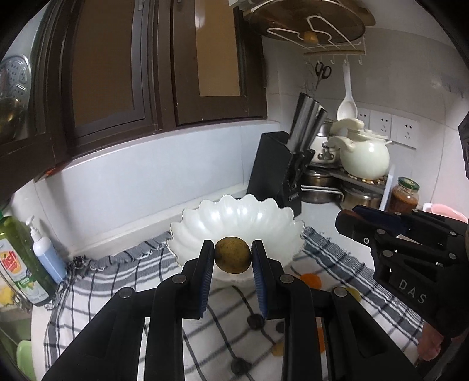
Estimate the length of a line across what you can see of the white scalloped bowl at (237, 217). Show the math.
True size ≈ 28.2 cm
Edges: (170, 229), (303, 231)
Apparent size = sqrt((303 - 170)^2 + (231 - 229)^2) = 133 px
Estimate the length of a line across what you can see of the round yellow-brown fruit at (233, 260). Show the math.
True size ≈ 2.7 cm
Edges: (233, 236), (233, 274)
Apparent size = 274 - 236 = 38 px
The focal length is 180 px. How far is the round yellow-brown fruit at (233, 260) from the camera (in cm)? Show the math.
Distance = focal length * true size / apparent size = 180 * 2.7 / 38 = 12.8 cm
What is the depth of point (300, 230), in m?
0.353
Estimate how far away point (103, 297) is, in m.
0.264
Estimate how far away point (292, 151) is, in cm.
38.0
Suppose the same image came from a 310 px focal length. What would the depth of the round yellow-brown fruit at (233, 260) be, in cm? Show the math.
Distance = focal length * true size / apparent size = 310 * 2.7 / 38 = 22.0 cm
